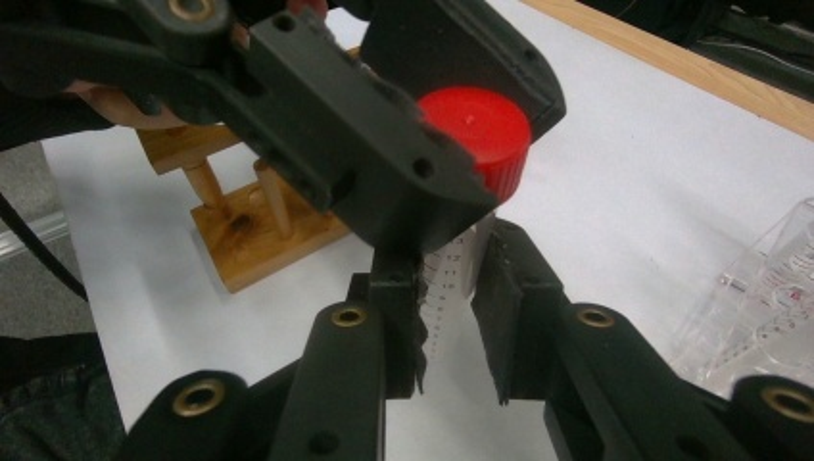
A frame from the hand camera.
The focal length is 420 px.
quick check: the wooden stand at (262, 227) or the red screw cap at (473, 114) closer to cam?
The red screw cap
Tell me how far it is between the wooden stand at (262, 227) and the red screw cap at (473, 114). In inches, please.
About 9.1 inches
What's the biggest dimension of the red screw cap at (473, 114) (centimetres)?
About 1.6 centimetres
